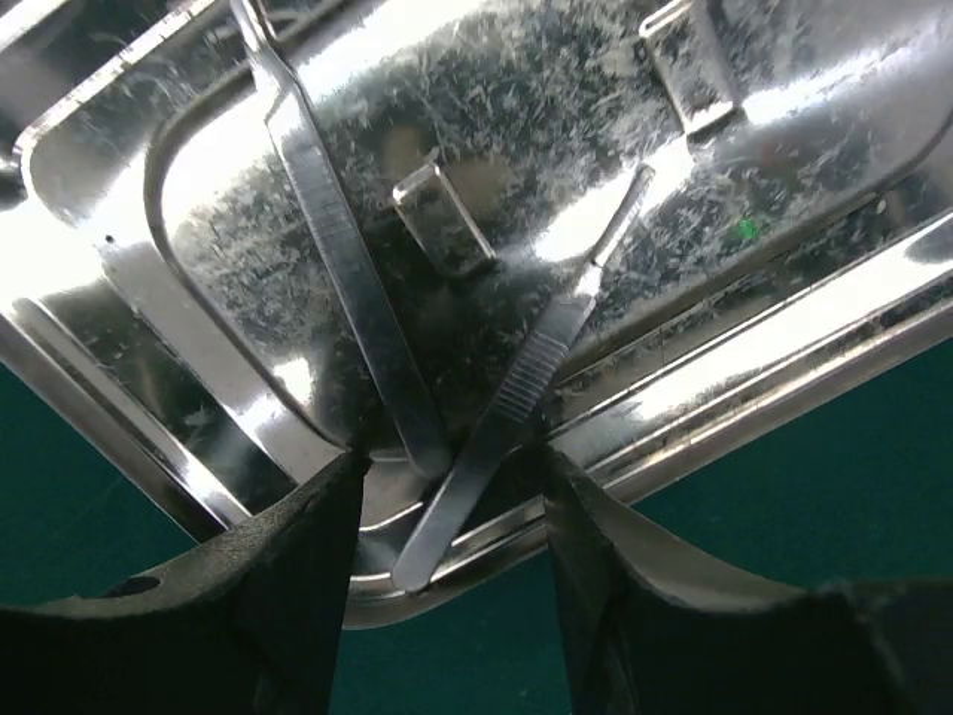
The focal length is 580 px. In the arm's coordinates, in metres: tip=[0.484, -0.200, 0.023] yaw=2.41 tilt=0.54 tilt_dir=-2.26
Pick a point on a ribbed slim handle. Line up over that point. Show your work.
Ribbed slim handle: pixel (520, 391)
Going straight down, the gripper lands at: (454, 458)
Offset right in the image ~ 0.016 m
Offset up in the image ~ 0.018 m
Image right, in the arm's axes = (cos(yaw), sin(yaw)) = (cos(2.41), sin(2.41)) = (-0.744, 0.668)
Image up, in the arm's axes = (-sin(yaw), cos(yaw)) = (-0.668, -0.744)
Move = offset right * image right + offset up * image up = 0.016 * (-0.744, 0.668) + 0.018 * (-0.668, -0.744) = (-0.024, -0.003) m
Goal = tip + move = (0.484, -0.200) + (-0.024, -0.003) = (0.460, -0.203) m
Length of the move = sqrt((-0.024)**2 + (-0.003)**2) = 0.024 m
Already lined up (within 0.02 m)? 0.024 >= 0.02, so no
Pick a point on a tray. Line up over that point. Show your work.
Tray: pixel (775, 151)
Going straight down, the gripper lands at: (454, 458)
Offset right in the image ~ 0.071 m
Offset up in the image ~ 0.075 m
Image right, in the arm's axes = (cos(yaw), sin(yaw)) = (cos(2.41), sin(2.41)) = (-0.744, 0.668)
Image up, in the arm's axes = (-sin(yaw), cos(yaw)) = (-0.668, -0.744)
Move = offset right * image right + offset up * image up = 0.071 * (-0.744, 0.668) + 0.075 * (-0.668, -0.744) = (-0.103, -0.008) m
Goal = tip + move = (0.484, -0.200) + (-0.103, -0.008) = (0.381, -0.208) m
Length of the move = sqrt((-0.103)**2 + (-0.008)**2) = 0.103 m
Already lined up (within 0.02 m)? 0.103 >= 0.02, so no
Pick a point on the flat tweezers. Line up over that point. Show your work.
Flat tweezers: pixel (340, 248)
Going straight down, the gripper lands at: (454, 458)
Offset right in the image ~ -0.026 m
Offset up in the image ~ 0.053 m
Image right, in the arm's axes = (cos(yaw), sin(yaw)) = (cos(2.41), sin(2.41)) = (-0.744, 0.668)
Image up, in the arm's axes = (-sin(yaw), cos(yaw)) = (-0.668, -0.744)
Move = offset right * image right + offset up * image up = -0.026 * (-0.744, 0.668) + 0.053 * (-0.668, -0.744) = (-0.016, -0.057) m
Goal = tip + move = (0.484, -0.200) + (-0.016, -0.057) = (0.468, -0.257) m
Length of the move = sqrt((-0.016)**2 + (-0.057)**2) = 0.059 m
Already lined up (within 0.02 m)? 0.059 >= 0.02, so no
